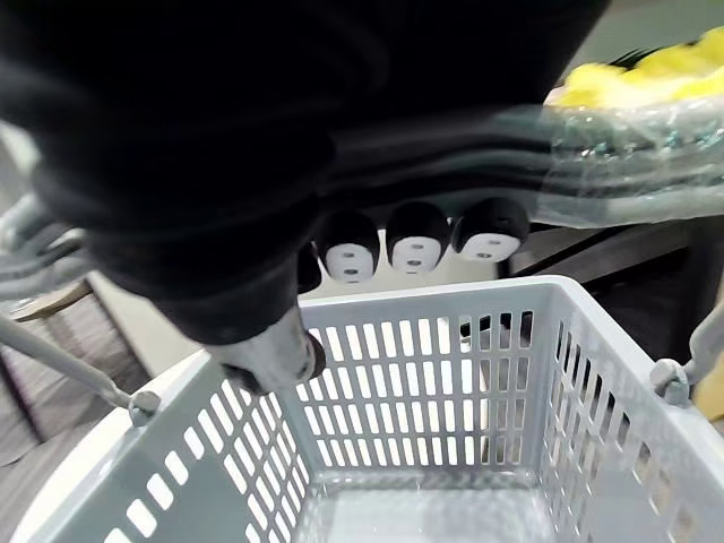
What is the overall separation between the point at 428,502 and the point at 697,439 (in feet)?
0.861

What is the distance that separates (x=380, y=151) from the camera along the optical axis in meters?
0.072

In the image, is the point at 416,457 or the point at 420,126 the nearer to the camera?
the point at 420,126

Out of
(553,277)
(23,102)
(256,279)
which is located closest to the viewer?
(23,102)

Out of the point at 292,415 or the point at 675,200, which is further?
the point at 292,415

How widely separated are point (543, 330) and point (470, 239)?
8.26 inches

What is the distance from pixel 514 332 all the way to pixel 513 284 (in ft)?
0.131

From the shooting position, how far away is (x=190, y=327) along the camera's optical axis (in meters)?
0.070

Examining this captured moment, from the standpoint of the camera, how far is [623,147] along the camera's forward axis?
0.069 metres

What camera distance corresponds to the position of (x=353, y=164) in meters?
0.074

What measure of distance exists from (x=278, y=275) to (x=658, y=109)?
0.083 m

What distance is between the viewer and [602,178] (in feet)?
0.240

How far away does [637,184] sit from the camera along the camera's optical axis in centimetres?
7.3

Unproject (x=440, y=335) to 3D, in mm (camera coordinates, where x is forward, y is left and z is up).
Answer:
(282, -73, -42)

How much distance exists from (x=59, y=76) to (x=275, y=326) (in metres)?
0.053

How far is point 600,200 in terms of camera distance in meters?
0.076

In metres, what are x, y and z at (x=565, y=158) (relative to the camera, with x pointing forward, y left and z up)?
(0.072, -0.045, 0.027)

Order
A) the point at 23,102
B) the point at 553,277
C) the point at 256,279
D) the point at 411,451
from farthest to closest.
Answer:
1. the point at 411,451
2. the point at 553,277
3. the point at 256,279
4. the point at 23,102

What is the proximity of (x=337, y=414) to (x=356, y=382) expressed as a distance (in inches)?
3.56

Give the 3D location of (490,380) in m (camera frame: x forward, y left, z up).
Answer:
(0.286, -0.116, -0.080)

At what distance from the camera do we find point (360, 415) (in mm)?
322

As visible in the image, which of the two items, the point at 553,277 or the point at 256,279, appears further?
the point at 553,277

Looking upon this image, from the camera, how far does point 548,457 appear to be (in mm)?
278
